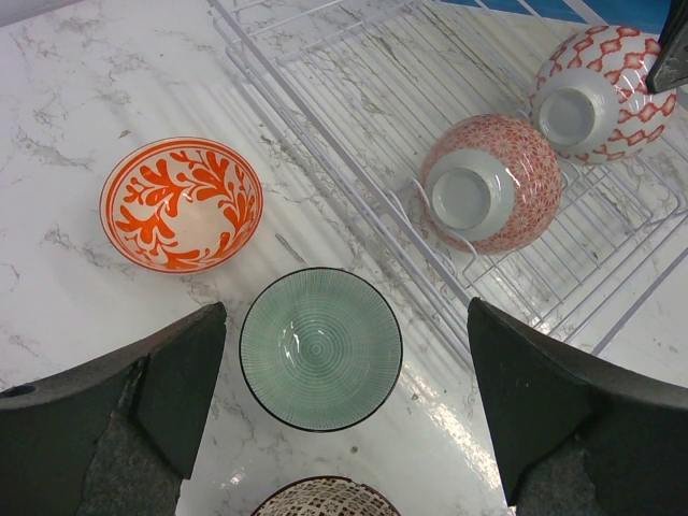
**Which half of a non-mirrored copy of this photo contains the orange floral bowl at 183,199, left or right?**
left

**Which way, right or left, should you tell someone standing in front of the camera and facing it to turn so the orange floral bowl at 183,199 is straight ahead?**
right

